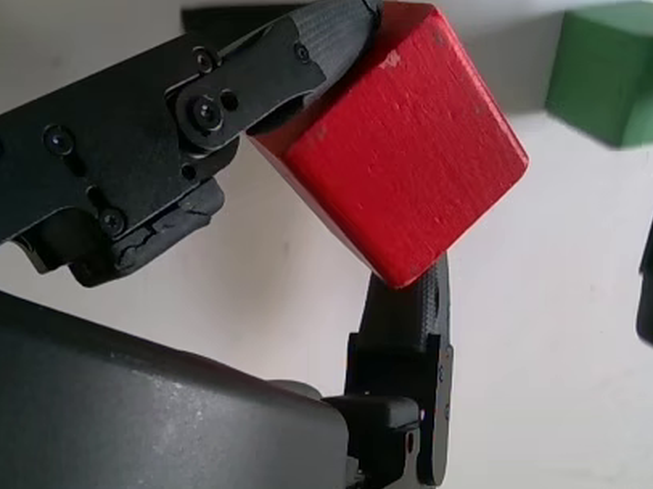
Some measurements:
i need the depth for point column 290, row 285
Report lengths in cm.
30.8 centimeters

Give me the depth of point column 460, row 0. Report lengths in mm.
258 millimeters

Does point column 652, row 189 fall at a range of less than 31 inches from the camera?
yes

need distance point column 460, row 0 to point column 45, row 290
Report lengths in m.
0.207 meters

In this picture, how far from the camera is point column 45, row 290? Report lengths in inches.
10.2 inches

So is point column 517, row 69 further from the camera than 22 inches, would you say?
no

